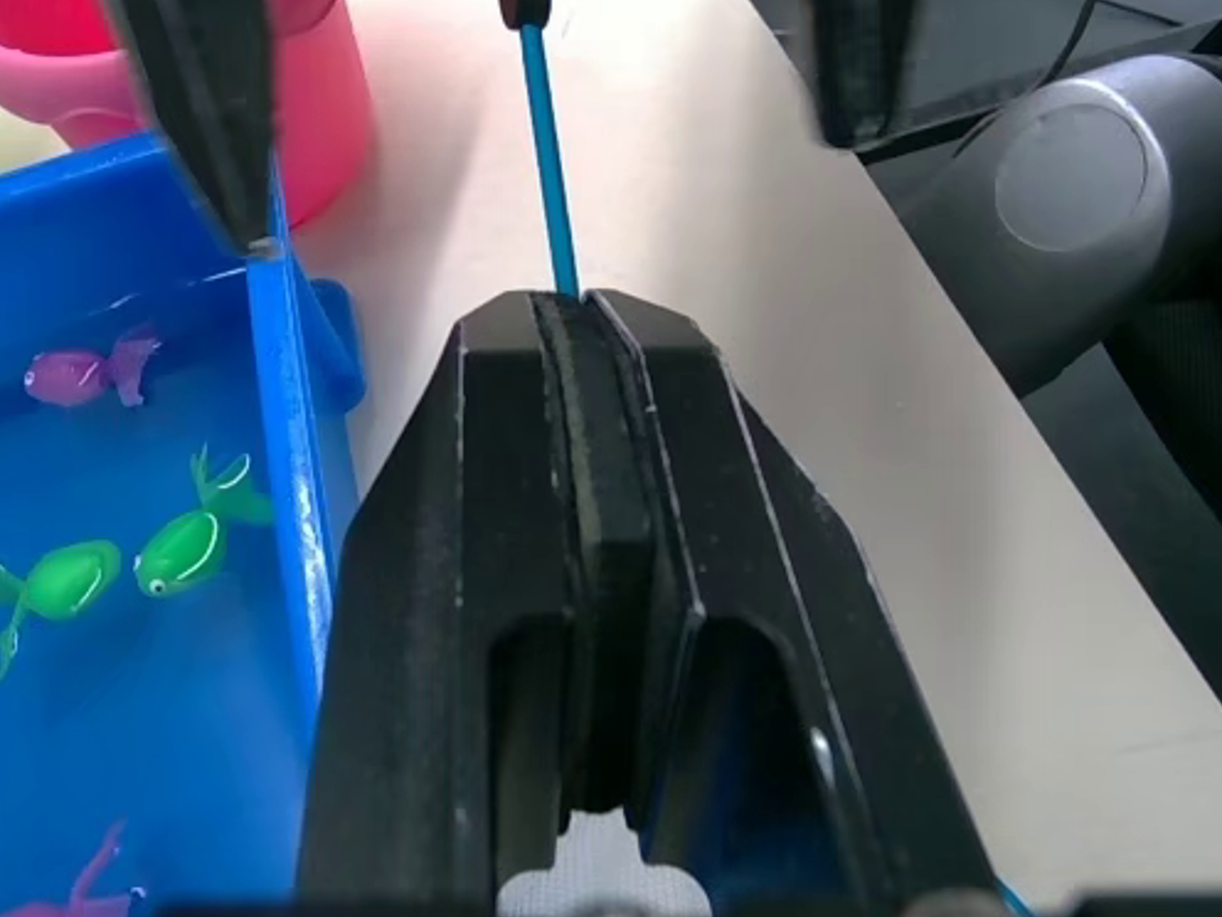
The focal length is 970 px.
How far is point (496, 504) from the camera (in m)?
0.061
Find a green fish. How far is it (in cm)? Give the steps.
Pixel: (186, 553)
Opposite edges: (136, 577), (226, 531)
Size in the image = √((226 − 136)² + (577 − 531)²) = 101 px
Real size ≈ 2.4 cm
Distance = focal length × real size / size in the image = 970 × 2.4 / 101 = 23.0 cm
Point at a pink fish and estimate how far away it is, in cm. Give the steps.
Pixel: (65, 375)
Opposite edges: (28, 370), (141, 370)
Size in the image = 141 − 28 = 113 px
Real size ≈ 3.1 cm
Distance = focal length × real size / size in the image = 970 × 3.1 / 113 = 26.6 cm
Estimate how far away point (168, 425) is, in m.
0.271
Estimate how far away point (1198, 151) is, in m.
0.351
